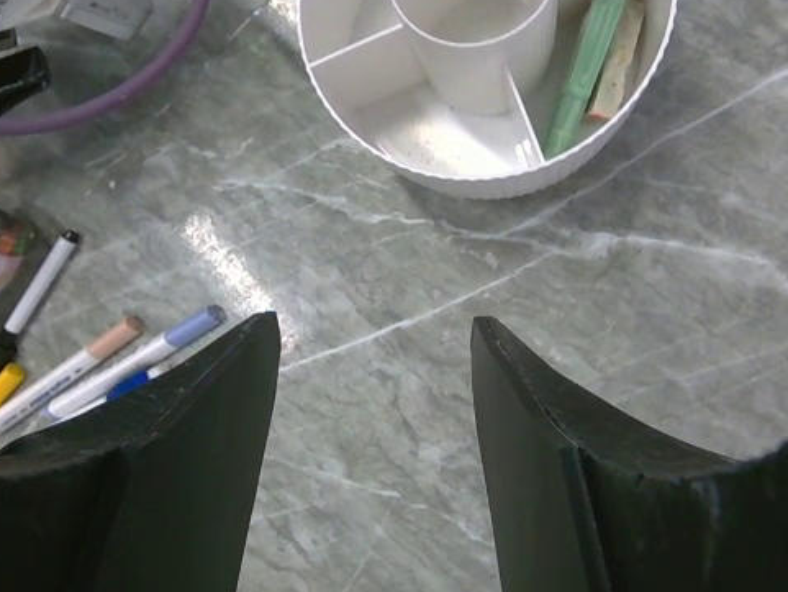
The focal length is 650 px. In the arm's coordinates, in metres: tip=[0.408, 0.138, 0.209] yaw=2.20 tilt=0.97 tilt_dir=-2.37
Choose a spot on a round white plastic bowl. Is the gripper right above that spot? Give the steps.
Round white plastic bowl: pixel (464, 179)
Spot straight below the gripper: (462, 314)
Error right in the image ≈ 0.011 m
Error up in the image ≈ 0.053 m
Image right, in the arm's axes = (cos(yaw), sin(yaw)) = (cos(2.20), sin(2.20)) = (-0.589, 0.808)
Image up, in the arm's axes = (-sin(yaw), cos(yaw)) = (-0.808, -0.589)
Move = error right * image right + error up * image up = 0.011 * (-0.589, 0.808) + 0.053 * (-0.808, -0.589) = (-0.049, -0.022) m
New position = tip + move = (0.408, 0.138) + (-0.049, -0.022) = (0.359, 0.116) m
Length of the move = sqrt((-0.049)^2 + (-0.022)^2) = 0.054 m
Lined up (within 0.02 m)? 0.054 >= 0.02, so no
